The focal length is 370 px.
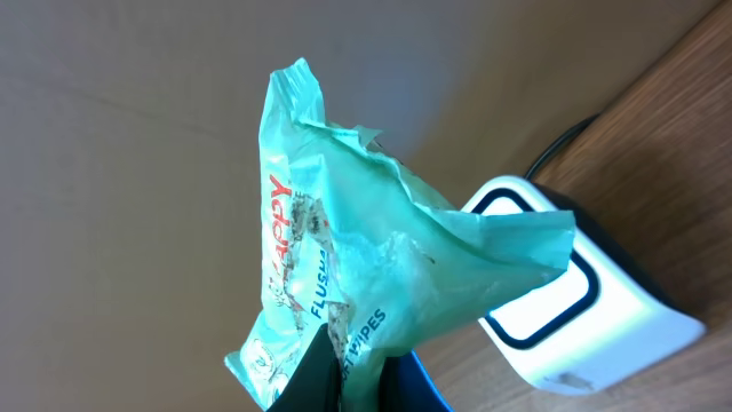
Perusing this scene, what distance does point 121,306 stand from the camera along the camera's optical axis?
34.1cm

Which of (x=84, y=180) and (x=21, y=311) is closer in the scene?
(x=84, y=180)

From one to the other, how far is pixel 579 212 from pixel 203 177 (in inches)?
10.25

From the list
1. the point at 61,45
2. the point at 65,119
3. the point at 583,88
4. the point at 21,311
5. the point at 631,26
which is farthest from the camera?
the point at 21,311

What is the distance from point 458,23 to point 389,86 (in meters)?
0.052

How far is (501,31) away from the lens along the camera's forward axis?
0.714 feet

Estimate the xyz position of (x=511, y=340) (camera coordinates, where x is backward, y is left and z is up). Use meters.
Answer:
(-0.226, -0.092, -0.083)

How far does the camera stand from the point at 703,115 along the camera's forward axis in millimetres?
222

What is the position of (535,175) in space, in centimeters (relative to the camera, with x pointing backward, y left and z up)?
(-31.2, -14.6, 2.5)

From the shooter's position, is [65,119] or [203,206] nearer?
[65,119]

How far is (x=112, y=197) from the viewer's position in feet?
0.815

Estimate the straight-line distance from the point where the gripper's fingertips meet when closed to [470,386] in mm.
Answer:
281

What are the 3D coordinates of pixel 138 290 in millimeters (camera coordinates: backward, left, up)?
(-329, 199, -76)

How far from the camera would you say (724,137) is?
0.695 feet

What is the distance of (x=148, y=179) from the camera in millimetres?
244

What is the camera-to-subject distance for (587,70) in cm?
25.0

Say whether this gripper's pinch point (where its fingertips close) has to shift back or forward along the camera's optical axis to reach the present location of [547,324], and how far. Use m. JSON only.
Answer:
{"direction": "forward", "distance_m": 0.115}

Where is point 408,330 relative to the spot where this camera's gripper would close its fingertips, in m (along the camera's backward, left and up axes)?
(0.020, -0.010, 0.009)

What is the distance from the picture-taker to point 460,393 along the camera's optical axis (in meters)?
0.334

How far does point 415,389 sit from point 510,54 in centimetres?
22.6

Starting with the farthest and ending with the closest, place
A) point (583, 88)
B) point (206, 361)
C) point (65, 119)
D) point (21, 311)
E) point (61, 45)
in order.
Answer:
point (206, 361)
point (21, 311)
point (583, 88)
point (65, 119)
point (61, 45)

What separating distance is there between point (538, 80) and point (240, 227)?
0.796ft

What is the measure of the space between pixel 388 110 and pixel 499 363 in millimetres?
226

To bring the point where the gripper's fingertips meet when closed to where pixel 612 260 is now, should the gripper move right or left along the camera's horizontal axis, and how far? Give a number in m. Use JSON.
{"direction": "right", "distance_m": 0.130}

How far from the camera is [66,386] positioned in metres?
0.436

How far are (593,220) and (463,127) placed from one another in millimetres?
111
